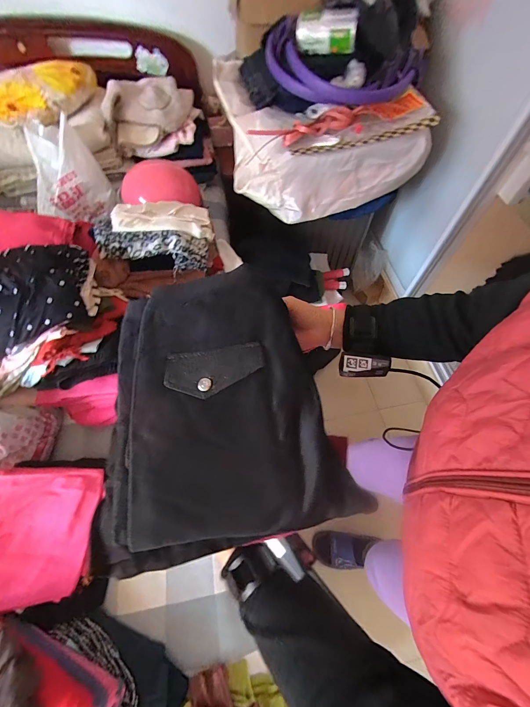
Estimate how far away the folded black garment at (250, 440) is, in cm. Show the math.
Edges: (94, 573), (372, 496)
Real span ≈ 33.7 cm
Span in the image = sqrt((372 - 94)^2 + (573 - 496)^2) = 288 px
Focal length ≈ 300 px
Depth = focal length * real span / span in the image = 300 * 33.7 / 288 = 35.1 cm
